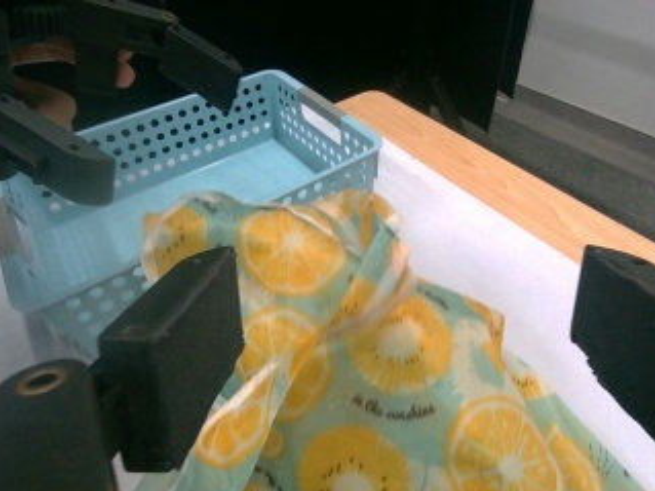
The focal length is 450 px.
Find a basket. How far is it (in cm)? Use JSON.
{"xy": [282, 148], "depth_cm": 53.1}
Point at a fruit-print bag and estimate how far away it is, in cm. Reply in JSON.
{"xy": [378, 399], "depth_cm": 18.9}
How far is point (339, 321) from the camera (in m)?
0.190
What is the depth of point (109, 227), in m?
0.445
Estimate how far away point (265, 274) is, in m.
0.208
